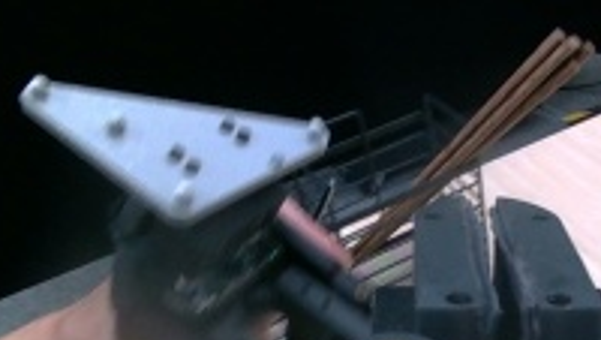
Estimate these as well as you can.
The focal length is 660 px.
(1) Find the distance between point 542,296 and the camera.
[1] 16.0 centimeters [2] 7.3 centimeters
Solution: [2]
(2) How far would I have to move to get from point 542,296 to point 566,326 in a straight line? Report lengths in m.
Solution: 0.005 meters
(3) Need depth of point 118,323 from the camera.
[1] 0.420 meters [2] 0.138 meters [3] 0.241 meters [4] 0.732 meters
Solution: [3]
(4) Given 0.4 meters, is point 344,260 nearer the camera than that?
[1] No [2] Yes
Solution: [2]
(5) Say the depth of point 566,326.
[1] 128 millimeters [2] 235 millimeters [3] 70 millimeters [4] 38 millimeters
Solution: [3]
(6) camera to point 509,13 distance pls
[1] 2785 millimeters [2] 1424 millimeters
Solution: [2]
